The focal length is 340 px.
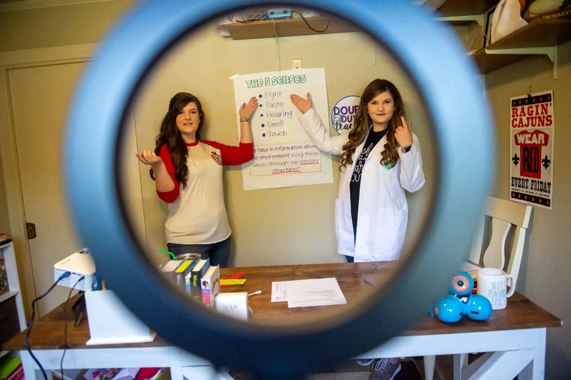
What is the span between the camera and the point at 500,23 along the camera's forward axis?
1168 millimetres

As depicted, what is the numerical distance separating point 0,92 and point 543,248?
8.92ft

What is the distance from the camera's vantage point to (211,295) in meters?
0.79

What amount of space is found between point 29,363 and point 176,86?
4.37ft

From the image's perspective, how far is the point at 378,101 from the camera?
133 centimetres

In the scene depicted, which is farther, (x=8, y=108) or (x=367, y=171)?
(x=8, y=108)

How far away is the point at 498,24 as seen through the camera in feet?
3.89

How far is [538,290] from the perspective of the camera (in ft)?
4.43

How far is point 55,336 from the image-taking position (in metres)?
0.86

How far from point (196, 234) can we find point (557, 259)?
1446 millimetres

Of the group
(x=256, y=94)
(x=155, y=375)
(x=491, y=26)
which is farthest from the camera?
(x=256, y=94)

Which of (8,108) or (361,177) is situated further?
(8,108)

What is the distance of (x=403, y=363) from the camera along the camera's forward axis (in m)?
1.62

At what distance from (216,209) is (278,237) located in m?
0.42

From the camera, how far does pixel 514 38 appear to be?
1059mm

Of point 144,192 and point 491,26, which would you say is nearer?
point 491,26

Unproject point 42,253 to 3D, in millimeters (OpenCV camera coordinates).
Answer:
(-1463, 382, 2055)

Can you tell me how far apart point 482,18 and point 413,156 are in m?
1.20

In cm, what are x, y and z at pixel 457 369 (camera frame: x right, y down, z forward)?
(58, 60, 115)

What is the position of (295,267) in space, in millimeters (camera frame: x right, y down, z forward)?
(37, 274, 1212)

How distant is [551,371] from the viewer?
4.26ft

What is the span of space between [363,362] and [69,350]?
3.41 ft

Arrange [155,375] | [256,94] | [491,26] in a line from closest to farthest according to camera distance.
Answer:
[155,375], [491,26], [256,94]
